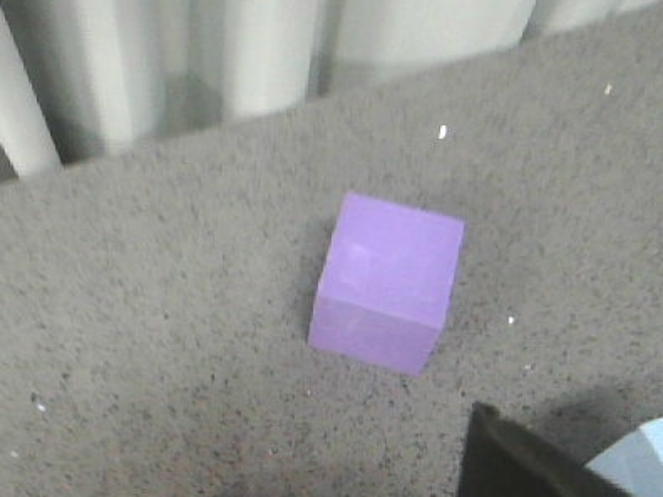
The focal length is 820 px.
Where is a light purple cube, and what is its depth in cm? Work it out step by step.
Pixel: (387, 280)
Opposite edges: (367, 361), (406, 206)
Span in pixels = sqrt((406 - 367)**2 + (361 - 206)**2) = 160 px
Physical span ~ 8.0 cm
Depth = focal length * physical span / span in pixels = 820 * 8.0 / 160 = 41.0 cm
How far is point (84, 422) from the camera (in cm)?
41.1
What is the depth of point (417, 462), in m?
0.401
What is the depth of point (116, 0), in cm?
40.9
